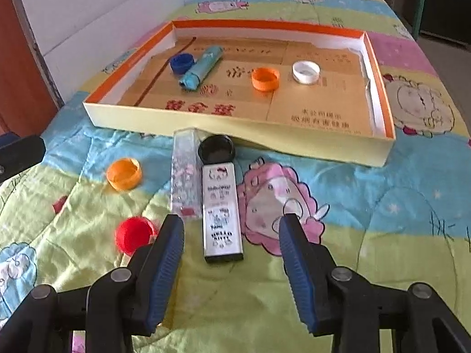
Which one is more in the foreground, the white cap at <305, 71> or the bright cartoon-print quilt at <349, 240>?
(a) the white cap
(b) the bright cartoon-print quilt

b

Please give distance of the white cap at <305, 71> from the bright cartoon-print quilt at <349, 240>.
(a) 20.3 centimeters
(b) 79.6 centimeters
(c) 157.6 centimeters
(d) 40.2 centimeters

a

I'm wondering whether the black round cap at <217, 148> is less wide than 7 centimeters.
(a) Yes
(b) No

a

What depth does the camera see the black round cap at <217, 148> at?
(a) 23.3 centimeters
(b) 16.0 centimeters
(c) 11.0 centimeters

a

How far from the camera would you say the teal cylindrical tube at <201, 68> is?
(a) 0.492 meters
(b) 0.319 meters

b

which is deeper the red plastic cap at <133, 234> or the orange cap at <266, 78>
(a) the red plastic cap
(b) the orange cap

b

